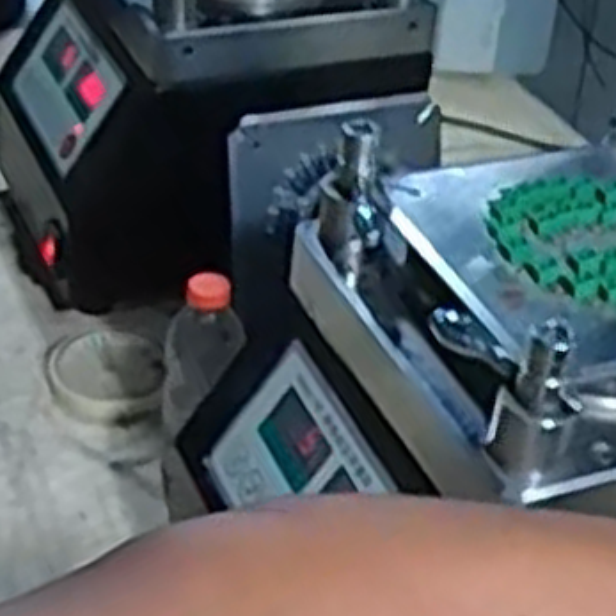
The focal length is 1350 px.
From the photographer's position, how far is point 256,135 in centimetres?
94.5

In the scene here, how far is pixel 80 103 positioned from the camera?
38.46 inches

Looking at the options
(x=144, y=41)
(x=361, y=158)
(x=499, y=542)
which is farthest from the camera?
(x=144, y=41)

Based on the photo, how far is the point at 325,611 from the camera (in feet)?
0.955

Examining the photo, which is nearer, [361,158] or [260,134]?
[361,158]

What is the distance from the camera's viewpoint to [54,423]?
0.921m

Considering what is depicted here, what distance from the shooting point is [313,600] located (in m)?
0.291

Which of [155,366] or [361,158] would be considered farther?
[155,366]

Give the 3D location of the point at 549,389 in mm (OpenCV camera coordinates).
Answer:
(96, 32, 539)

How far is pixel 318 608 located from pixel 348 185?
0.400 metres

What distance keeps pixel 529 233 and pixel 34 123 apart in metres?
0.500

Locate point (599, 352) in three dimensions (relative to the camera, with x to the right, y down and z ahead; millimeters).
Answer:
(125, 19, 586)

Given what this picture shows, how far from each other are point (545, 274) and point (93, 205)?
44.8 cm

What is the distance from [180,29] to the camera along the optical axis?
883 mm

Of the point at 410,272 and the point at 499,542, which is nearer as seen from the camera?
the point at 499,542

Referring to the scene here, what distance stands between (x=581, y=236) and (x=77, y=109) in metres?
0.465

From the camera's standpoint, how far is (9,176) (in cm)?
112.7

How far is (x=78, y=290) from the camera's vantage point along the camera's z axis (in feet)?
3.274

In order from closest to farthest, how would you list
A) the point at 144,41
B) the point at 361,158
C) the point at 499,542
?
the point at 499,542, the point at 361,158, the point at 144,41

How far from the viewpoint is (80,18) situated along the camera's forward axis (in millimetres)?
1001

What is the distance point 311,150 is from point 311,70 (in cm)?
5.7

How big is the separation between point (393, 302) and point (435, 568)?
379 millimetres

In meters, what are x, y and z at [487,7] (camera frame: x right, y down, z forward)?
(0.185, -0.310, 1.374)
